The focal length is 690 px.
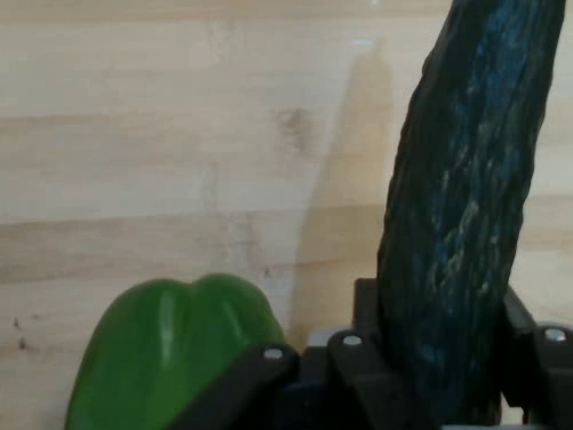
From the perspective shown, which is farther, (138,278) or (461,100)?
(138,278)

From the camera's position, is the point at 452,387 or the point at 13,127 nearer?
the point at 452,387

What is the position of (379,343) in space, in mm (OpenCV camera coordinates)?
(19, 26, 142)

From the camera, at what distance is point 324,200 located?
30.2cm

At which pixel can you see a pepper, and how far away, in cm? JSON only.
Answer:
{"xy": [164, 369], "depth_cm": 21.2}

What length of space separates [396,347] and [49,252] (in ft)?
0.589

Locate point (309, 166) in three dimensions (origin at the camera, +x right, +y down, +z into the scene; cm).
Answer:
(1.0, -2.2, 30.8)

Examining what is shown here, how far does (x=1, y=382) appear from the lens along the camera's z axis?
26.5 cm

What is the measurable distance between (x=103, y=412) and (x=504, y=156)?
136 millimetres

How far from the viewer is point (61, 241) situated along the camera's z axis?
287 millimetres

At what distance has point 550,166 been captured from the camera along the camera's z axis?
31.9cm

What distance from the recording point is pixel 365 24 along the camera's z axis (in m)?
0.340

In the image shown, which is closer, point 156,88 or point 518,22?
point 518,22

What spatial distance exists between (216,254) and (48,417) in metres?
0.087

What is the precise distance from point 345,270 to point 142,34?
14.8 cm

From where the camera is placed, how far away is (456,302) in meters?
0.149

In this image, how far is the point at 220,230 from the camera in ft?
0.964

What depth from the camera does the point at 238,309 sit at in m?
0.224
